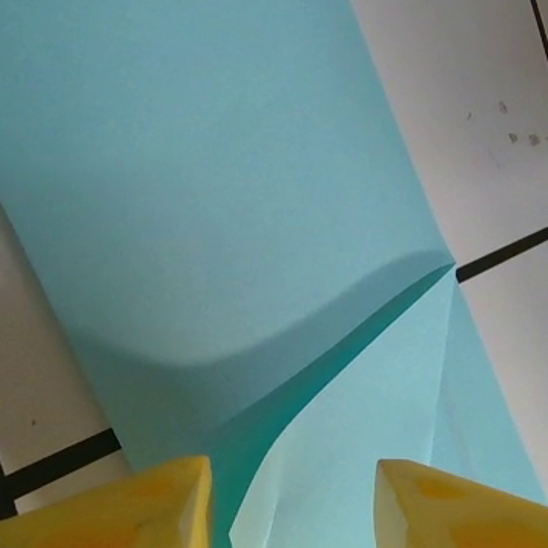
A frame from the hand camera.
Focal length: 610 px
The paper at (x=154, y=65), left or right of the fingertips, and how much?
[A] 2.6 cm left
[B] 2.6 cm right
A
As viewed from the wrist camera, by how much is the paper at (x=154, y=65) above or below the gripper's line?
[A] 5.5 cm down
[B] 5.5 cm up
B
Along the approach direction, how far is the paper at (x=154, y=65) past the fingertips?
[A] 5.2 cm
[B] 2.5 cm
A
